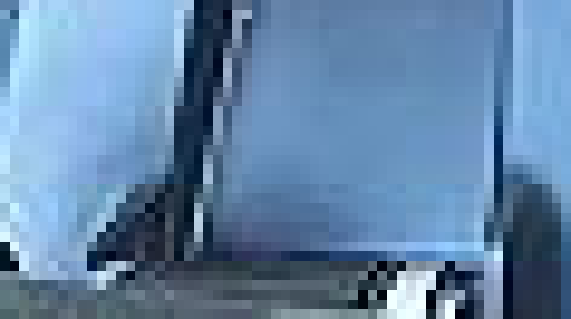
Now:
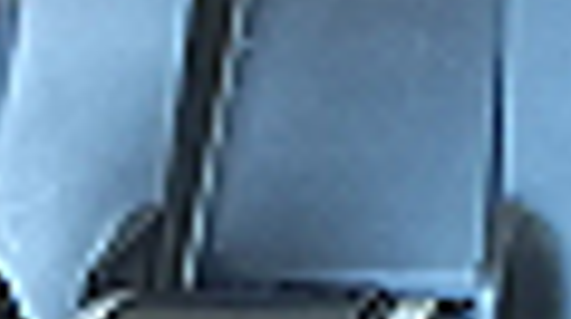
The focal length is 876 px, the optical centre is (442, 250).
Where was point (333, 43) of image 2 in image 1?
[339, 17]
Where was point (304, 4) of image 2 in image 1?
out of view
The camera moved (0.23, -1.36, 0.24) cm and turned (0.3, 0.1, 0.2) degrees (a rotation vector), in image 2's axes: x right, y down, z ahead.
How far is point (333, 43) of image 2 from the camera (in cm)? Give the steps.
Match in image 1: (339, 17)
Lens distortion: small
With the camera's turn undone = (339, 17) rotated by (-0.3, -0.1, -0.2) degrees = (337, 22)
Parallax in y = 22 - 43 = -21 px
Pixels from centre = 22 - 250 = -228 px
Depth = (focal length * move down - pixels from centre * move ahead) / parallax = (876 * (-1.36) - (-228) * 0.24) / (-21) = (-1191.36 - (-54.72)) / (-21) = -1136.64 / (-21) = 54.1 cm
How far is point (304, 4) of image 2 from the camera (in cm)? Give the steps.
Match in image 1: out of view, so can't triangulate
Depth ≈ 56.4 cm
